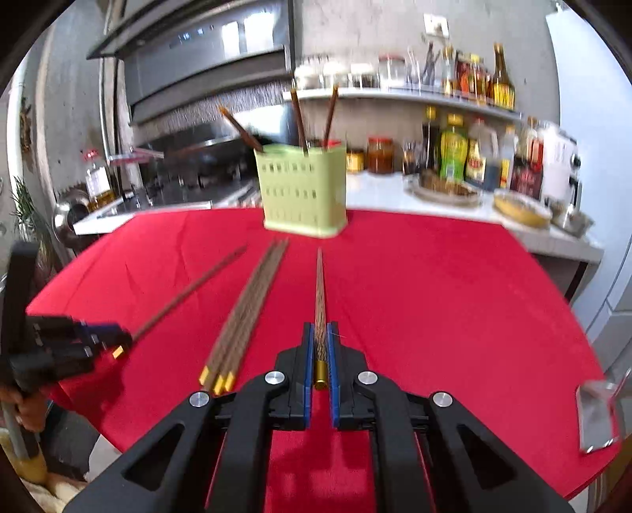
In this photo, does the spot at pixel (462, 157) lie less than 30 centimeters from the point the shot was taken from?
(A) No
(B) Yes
(A) No
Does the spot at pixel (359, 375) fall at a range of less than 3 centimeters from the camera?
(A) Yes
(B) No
(B) No
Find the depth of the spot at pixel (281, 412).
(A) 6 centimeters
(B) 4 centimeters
(A) 6 centimeters
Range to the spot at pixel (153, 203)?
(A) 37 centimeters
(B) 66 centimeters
(B) 66 centimeters
